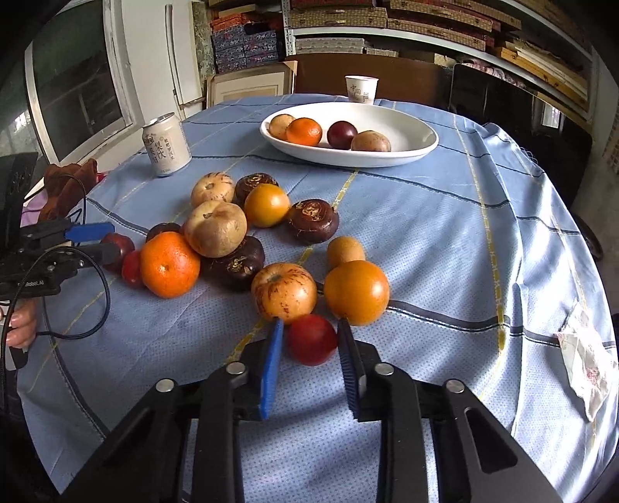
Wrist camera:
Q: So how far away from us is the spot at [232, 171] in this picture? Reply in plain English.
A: I'd estimate 27.8 centimetres.
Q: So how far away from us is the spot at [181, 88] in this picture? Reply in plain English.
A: I'd estimate 107.0 centimetres.
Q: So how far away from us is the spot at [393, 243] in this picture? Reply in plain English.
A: I'd estimate 18.6 centimetres.
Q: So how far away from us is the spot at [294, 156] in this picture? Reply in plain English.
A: I'd estimate 26.5 centimetres.
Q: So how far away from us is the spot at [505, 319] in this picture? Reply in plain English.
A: I'd estimate 11.9 centimetres.
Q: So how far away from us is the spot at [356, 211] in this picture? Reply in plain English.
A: I'd estimate 21.4 centimetres.
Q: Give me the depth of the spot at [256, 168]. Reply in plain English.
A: Close to 27.6 centimetres.
